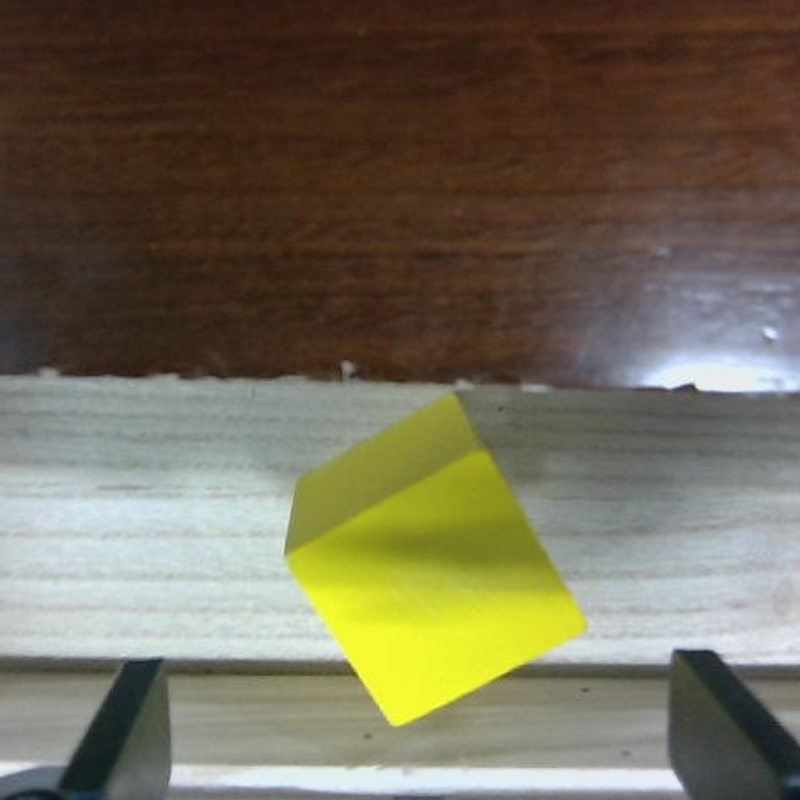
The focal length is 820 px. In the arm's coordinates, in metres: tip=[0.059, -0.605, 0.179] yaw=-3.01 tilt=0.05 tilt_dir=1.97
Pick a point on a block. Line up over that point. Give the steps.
Block: at (433, 579)
Going straight down, the gripper lands at: (405, 625)
Error right in the image ≈ 0.006 m
Error up in the image ≈ 0.011 m
Image right, in the arm's axes = (cos(yaw), sin(yaw)) = (cos(-3.01), sin(-3.01)) = (-0.991, -0.131)
Image up, in the arm's axes = (-sin(yaw), cos(yaw)) = (0.131, -0.991)
Move = error right · image right + error up · image up = 0.006 · (-0.991, -0.131) + 0.011 · (0.131, -0.991) = (-0.005, -0.012) m
Goal = tip + move = (0.059, -0.605) + (-0.005, -0.012) = (0.054, -0.617) m
Distance to move = √((-0.005)² + (-0.012)²) = 0.013 m
Lined up already (within 0.02 m)? 0.013 < 0.02, so yes
